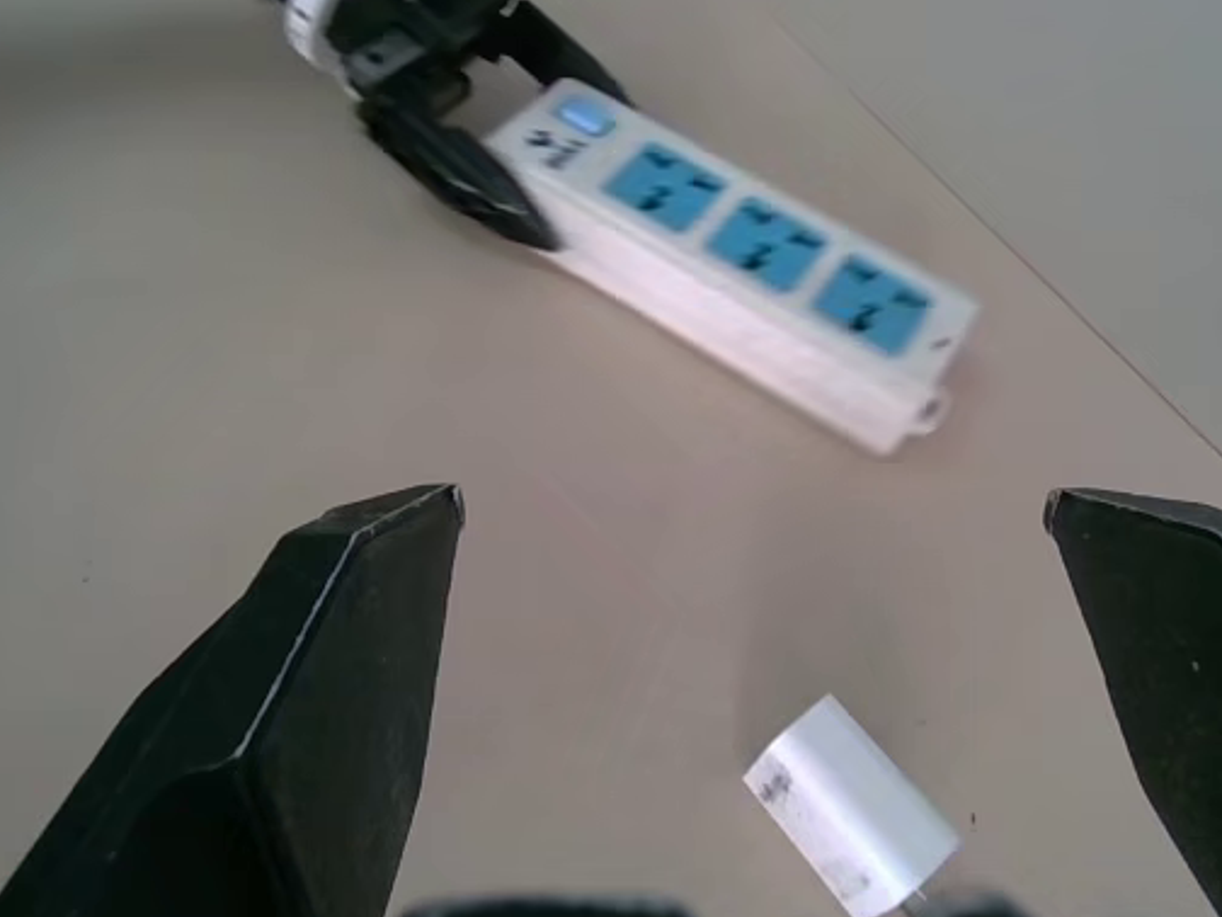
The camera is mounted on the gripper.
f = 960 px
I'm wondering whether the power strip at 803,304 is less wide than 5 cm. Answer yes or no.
no
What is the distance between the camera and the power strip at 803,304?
Seen from the camera, the power strip at 803,304 lies at a depth of 32.3 cm.
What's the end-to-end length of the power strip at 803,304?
In real life, the power strip at 803,304 is about 17.8 cm long.
